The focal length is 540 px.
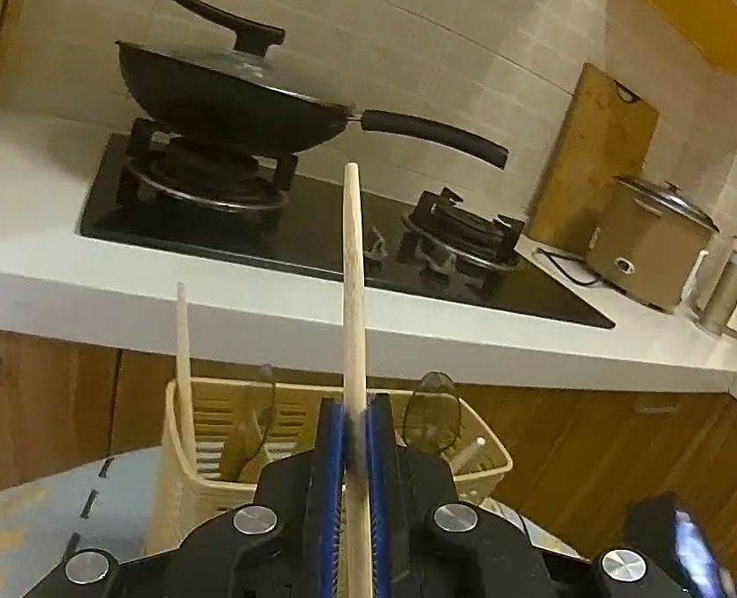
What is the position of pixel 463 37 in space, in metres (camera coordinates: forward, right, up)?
(0.989, 0.195, 0.531)

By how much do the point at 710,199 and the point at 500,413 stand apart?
44.21 inches

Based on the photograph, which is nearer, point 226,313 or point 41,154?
point 226,313

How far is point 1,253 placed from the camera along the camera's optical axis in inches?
13.42

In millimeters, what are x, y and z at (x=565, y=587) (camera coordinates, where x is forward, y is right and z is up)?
(66, 29, -42)

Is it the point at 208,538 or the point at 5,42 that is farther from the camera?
the point at 5,42

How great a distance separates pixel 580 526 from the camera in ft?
3.06

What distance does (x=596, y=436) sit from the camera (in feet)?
2.51

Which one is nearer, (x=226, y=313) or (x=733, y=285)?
(x=226, y=313)

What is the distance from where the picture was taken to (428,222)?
840 mm

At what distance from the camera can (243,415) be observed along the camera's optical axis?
0.28m

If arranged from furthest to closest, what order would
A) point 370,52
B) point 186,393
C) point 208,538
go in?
point 370,52 → point 186,393 → point 208,538

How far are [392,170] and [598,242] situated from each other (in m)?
0.48

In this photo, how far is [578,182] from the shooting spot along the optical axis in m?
1.22

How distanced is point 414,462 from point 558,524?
3.083ft

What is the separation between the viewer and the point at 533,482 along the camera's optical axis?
76.1 centimetres

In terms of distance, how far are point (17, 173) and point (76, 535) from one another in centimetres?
40.7

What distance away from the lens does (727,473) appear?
86.2 centimetres

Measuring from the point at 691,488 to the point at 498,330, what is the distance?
2.395 ft

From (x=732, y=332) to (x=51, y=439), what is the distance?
4.701ft

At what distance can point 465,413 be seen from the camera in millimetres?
330

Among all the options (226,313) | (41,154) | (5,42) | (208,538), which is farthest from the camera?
(5,42)

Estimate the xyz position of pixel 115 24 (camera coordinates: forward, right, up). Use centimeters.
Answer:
(74.5, -42.3, 45.9)
